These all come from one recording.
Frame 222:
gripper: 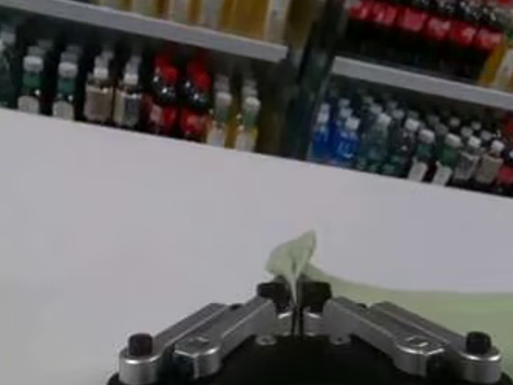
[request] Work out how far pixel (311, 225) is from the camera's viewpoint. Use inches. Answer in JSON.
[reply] {"estimate_in": 16}
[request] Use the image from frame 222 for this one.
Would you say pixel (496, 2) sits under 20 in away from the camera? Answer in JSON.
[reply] {"estimate": false}
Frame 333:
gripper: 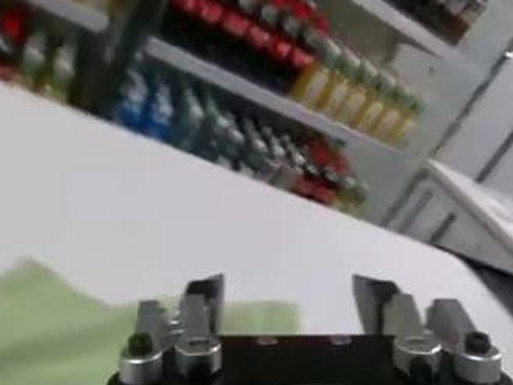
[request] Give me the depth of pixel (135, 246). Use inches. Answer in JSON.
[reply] {"estimate_in": 16}
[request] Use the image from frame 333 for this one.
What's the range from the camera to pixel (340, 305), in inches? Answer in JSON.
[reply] {"estimate_in": 20}
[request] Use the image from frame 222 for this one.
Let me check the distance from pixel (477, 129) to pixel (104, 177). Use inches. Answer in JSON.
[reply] {"estimate_in": 52}
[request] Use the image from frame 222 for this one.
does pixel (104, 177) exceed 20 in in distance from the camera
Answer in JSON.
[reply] {"estimate": false}
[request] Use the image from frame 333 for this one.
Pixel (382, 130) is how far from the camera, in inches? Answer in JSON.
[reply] {"estimate_in": 61}
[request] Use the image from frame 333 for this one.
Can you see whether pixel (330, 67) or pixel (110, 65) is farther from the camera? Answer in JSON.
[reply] {"estimate": "pixel (330, 67)"}
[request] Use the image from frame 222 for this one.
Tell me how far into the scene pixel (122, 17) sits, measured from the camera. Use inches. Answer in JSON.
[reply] {"estimate_in": 41}
